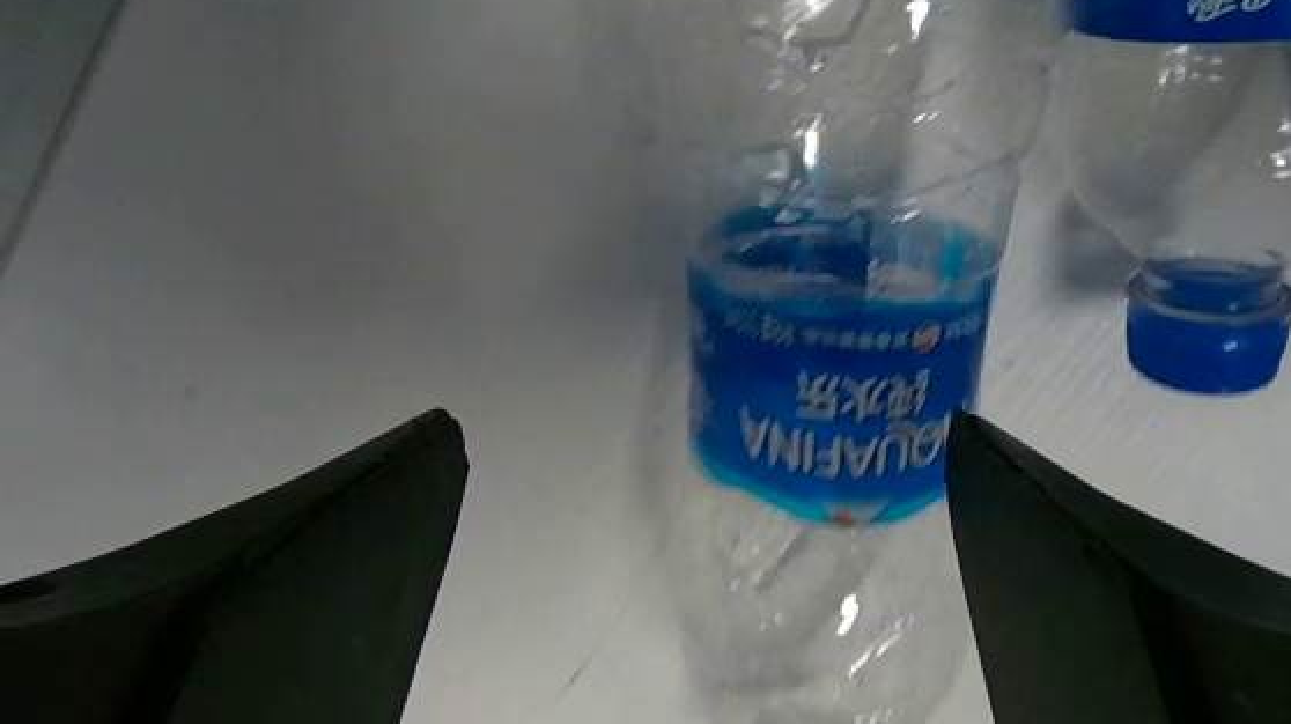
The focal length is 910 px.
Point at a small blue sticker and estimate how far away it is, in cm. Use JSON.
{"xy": [824, 399], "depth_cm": 15.0}
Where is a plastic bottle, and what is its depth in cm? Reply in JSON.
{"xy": [1241, 107], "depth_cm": 19.9}
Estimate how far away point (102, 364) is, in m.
0.190
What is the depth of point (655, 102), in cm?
18.4
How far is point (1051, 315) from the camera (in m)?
0.215
